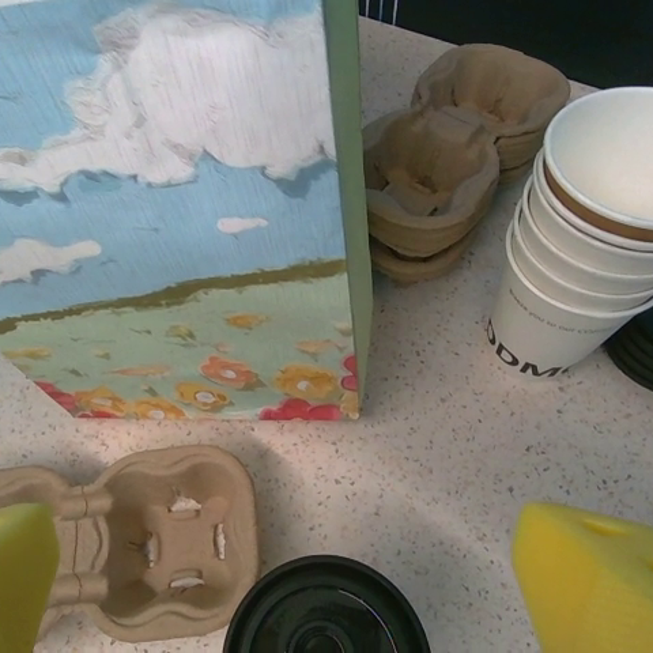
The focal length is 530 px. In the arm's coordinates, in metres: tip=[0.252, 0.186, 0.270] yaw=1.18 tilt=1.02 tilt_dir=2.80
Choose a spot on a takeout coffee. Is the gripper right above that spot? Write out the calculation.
Takeout coffee: at (327, 610)
Spot straight below the gripper: (313, 609)
Offset right in the picture ≈ 0.006 m
Offset up in the picture ≈ -0.001 m
Picture right, in the arm's axes = (cos(yaw), sin(yaw)) = (cos(1.18), sin(1.18)) = (0.381, 0.925)
Picture up, in the arm's axes = (-sin(yaw), cos(yaw)) = (-0.925, 0.381)
Move = offset right × picture right + offset up × picture up = 0.006 × (0.381, 0.925) + (-0.001) × (-0.925, 0.381) = (0.003, 0.005) m
Target = tip + move = (0.252, 0.186) + (0.003, 0.005) = (0.255, 0.191) m
Distance to move = √(0.003² + 0.005²) = 0.006 m
Lined up (within 0.02 m)? 0.006 < 0.02, so yes
